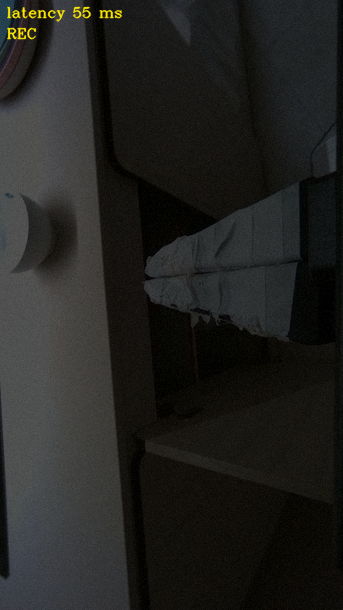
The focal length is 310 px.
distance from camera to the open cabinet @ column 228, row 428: 449 mm.
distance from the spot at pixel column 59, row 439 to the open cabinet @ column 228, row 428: 250 mm.
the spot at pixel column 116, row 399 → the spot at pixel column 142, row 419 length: 73 mm.
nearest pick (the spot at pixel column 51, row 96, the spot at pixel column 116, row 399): The spot at pixel column 116, row 399.
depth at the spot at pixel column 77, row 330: 438 mm.
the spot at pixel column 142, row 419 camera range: 452 mm.
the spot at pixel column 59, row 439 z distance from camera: 458 mm.
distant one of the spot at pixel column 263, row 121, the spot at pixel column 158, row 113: The spot at pixel column 263, row 121.
